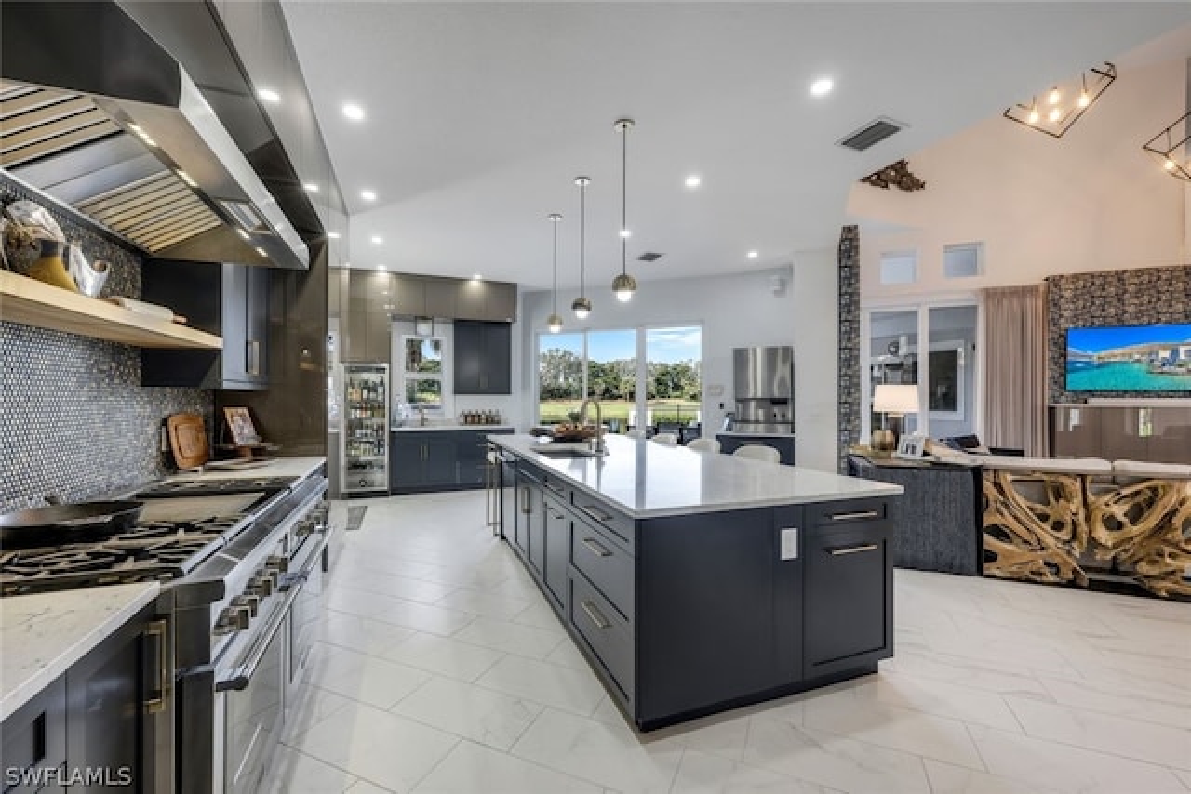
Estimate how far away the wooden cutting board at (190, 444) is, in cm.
274.4
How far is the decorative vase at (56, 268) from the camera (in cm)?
147.6
